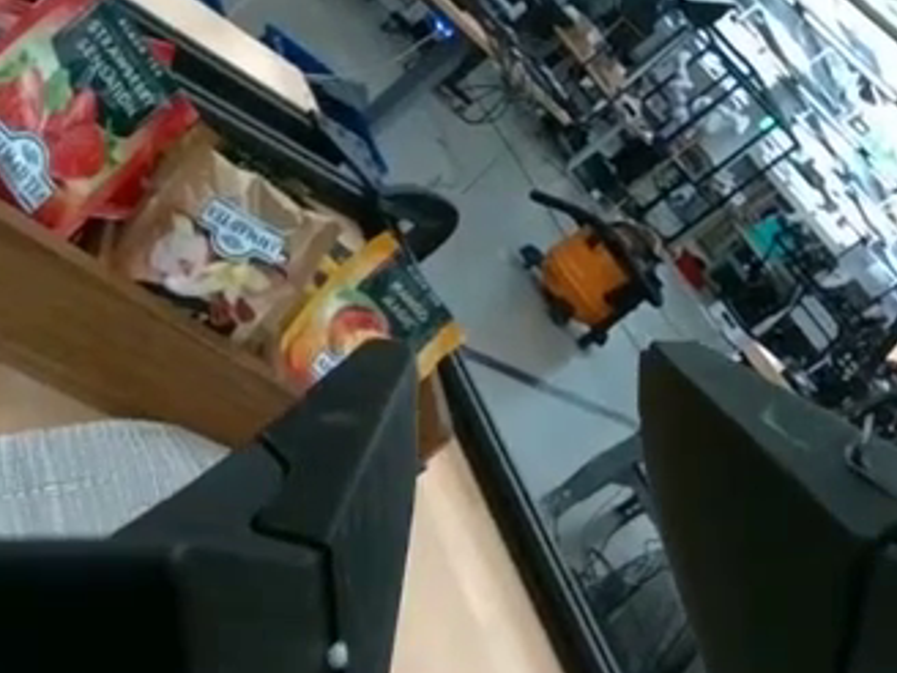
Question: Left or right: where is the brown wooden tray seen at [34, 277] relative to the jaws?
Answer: Left

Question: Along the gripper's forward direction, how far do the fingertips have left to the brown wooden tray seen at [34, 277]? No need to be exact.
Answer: 6 inches

